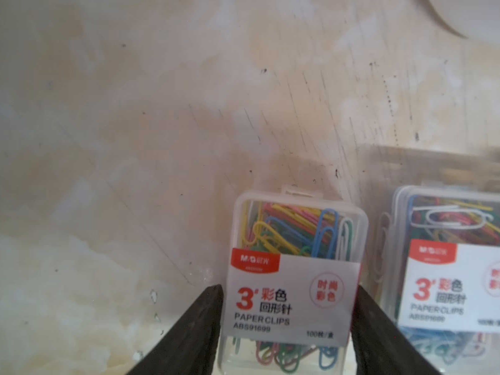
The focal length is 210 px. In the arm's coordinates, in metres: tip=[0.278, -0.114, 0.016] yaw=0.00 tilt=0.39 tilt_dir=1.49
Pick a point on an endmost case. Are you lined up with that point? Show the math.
Endmost case: at (295, 260)
Going straight down, the gripper lands at: (280, 299)
Offset right in the image ≈ 0.005 m
Offset up in the image ≈ 0.026 m
Image right, in the arm's axes = (cos(yaw), sin(yaw)) = (cos(0.00), sin(0.00)) = (1.000, 0.000)
Image up, in the arm's axes = (-sin(yaw), cos(yaw)) = (0.000, 1.000)
Move = offset right × image right + offset up × image up = 0.005 × (1.000, 0.000) + 0.026 × (0.000, 1.000) = (0.005, 0.026) m
Goal = tip + move = (0.278, -0.114) + (0.005, 0.026) = (0.283, -0.088) m
Length of the move = √(0.005² + 0.026²) = 0.026 m
Lined up (within 0.02 m)? 0.026 ≥ 0.02, so no
